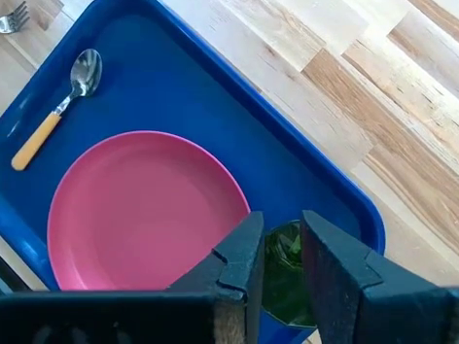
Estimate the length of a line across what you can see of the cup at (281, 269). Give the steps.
Real span: about 10.9 cm
Opposite edges: (276, 229), (290, 325)
Apparent span = sqrt((290 - 276)^2 + (325 - 229)^2) = 97 px
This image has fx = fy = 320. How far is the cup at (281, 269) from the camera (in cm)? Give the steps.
Distance = focal length * real span / apparent span = 320 * 10.9 / 97 = 36.0 cm
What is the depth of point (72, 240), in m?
0.388
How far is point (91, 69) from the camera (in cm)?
38.5
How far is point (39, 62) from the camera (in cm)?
41.4
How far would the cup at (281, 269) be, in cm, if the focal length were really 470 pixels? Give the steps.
Distance = focal length * real span / apparent span = 470 * 10.9 / 97 = 52.8 cm
